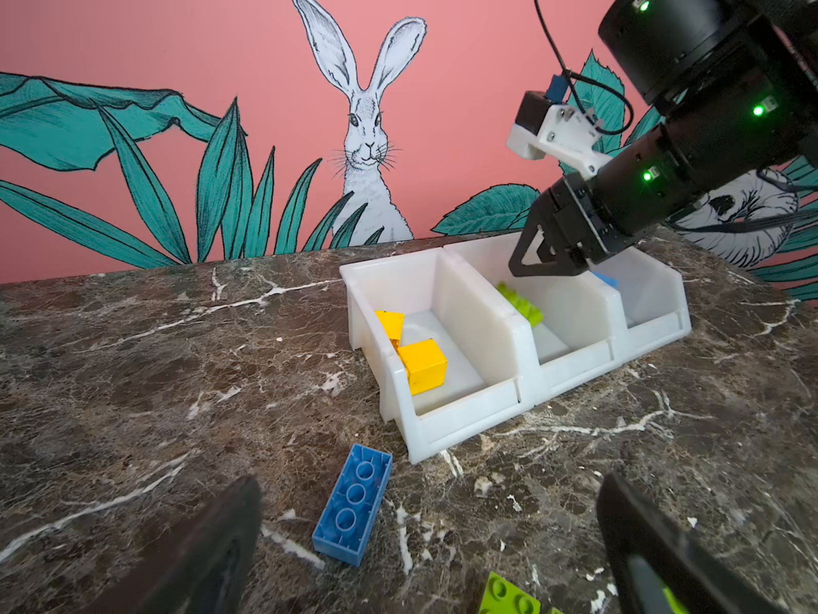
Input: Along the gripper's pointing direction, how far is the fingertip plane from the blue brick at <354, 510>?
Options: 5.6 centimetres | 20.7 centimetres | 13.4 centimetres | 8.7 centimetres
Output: 8.7 centimetres
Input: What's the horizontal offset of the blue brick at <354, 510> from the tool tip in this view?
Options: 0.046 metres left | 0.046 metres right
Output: 0.046 metres left
